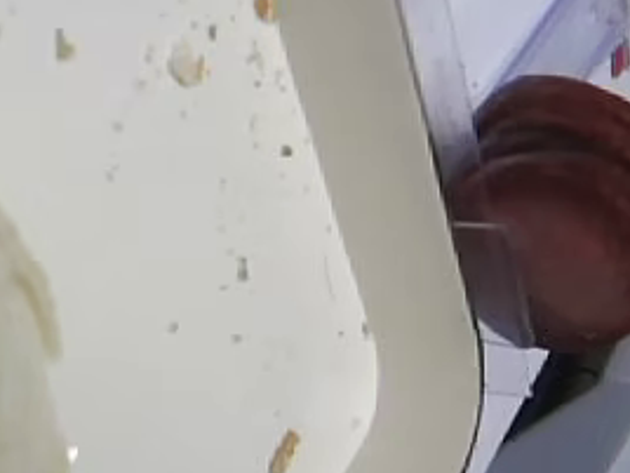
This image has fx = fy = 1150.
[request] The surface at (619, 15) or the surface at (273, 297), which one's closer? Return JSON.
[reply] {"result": "surface at (273, 297)"}
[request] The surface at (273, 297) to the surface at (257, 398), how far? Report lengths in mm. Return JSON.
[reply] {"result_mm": 23}
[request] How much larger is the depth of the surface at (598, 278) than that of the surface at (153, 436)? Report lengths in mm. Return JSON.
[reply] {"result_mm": 63}
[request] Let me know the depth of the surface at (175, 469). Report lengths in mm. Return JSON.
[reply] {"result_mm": 230}
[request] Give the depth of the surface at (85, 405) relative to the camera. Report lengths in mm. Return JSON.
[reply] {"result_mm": 206}
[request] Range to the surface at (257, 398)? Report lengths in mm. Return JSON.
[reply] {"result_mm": 255}
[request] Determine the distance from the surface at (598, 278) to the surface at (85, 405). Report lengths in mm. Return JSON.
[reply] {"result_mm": 136}
